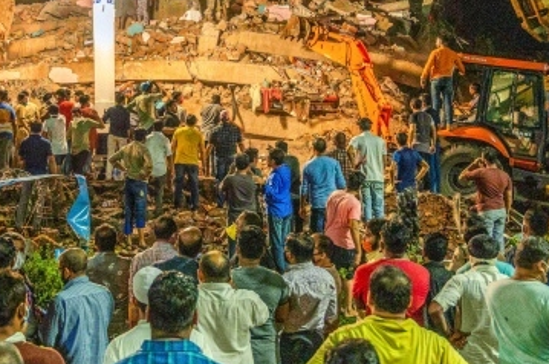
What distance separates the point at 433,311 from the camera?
210 inches

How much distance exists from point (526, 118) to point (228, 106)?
11.1 m

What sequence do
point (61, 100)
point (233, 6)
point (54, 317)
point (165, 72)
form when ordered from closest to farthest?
point (54, 317)
point (61, 100)
point (165, 72)
point (233, 6)

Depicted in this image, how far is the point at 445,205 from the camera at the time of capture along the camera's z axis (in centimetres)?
1403

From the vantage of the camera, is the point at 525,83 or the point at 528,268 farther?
the point at 525,83

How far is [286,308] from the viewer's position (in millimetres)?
5210

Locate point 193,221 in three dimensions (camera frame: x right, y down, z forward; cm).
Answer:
(-124, 59, 1201)

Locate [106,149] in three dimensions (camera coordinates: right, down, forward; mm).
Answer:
(-3405, -656, 15712)

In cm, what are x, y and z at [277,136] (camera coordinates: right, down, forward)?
(7, -133, 2334)

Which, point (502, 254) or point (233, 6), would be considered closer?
point (502, 254)

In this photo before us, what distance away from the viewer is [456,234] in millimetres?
13525

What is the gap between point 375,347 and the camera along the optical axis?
338 cm

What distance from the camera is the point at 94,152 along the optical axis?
622 inches

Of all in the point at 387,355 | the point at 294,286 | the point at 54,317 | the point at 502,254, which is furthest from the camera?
the point at 502,254

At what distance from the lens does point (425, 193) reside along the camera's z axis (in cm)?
1431

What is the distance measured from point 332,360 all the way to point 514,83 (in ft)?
39.5

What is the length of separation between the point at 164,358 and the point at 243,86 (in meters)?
23.3

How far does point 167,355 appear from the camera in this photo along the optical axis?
9.69ft

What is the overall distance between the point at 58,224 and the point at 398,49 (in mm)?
19658

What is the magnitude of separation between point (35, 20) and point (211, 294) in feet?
104

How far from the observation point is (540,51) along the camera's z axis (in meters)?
29.2

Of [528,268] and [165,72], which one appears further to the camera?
[165,72]

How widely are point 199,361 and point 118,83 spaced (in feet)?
79.5
